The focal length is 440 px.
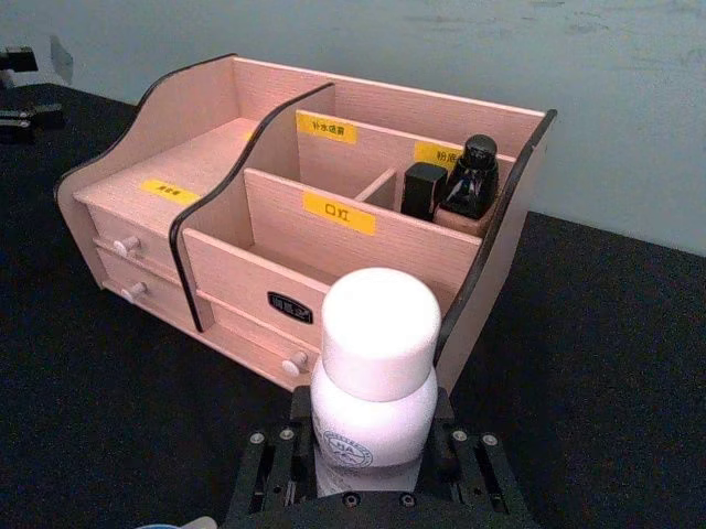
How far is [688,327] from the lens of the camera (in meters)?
0.317

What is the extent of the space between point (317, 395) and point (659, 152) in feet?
1.241

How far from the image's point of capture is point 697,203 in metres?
0.368

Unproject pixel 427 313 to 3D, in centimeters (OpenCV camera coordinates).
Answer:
(2.1, 1.3, 11.7)

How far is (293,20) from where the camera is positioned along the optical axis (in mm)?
465

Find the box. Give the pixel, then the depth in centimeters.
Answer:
(330, 237), 27.2 centimeters

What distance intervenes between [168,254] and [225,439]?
0.390 ft

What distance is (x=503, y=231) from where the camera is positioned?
0.238 meters

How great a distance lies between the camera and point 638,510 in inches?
8.64

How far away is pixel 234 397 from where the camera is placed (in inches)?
10.59

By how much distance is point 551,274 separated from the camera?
0.362 m

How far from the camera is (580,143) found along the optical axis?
0.389 meters

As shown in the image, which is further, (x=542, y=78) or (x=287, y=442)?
(x=542, y=78)

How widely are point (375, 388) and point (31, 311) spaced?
32.3 cm

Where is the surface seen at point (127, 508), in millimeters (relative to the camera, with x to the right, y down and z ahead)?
(-113, 124, 219)

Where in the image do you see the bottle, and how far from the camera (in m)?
[375, 352], 0.110 m

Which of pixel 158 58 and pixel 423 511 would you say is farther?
pixel 158 58

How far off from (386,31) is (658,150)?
0.873 ft

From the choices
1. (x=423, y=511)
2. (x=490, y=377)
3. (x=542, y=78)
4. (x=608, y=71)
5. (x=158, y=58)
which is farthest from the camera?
(x=158, y=58)
